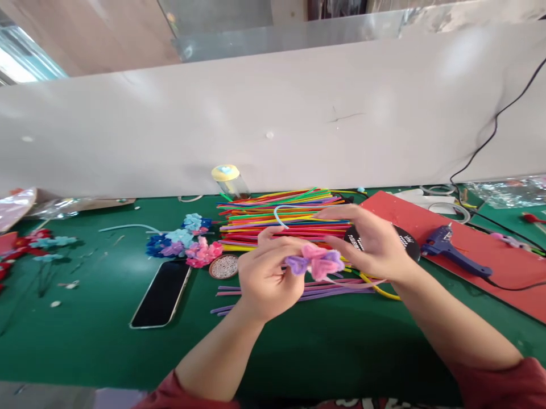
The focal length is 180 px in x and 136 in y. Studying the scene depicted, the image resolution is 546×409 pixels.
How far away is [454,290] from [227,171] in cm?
58.1

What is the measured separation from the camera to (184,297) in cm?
39.0

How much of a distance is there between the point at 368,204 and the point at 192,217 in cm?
47.3

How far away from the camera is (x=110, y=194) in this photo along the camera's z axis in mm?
751

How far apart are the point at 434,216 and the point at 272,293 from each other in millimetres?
475

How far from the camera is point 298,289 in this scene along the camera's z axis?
0.507ft

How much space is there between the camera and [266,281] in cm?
14.7

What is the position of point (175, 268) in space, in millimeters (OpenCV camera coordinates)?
(-217, 194, 432)

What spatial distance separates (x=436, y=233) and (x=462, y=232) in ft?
0.24

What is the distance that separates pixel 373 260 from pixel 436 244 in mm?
303

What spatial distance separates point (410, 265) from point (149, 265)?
553 millimetres

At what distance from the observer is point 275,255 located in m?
0.15

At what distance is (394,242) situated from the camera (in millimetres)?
154

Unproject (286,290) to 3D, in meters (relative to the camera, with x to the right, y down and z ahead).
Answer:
(0.012, 0.097, 0.150)

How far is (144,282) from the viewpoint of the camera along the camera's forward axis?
43.2cm

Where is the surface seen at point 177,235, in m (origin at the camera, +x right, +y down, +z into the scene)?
(-0.219, 0.098, 0.445)

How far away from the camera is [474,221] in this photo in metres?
0.38

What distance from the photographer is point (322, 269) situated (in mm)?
132
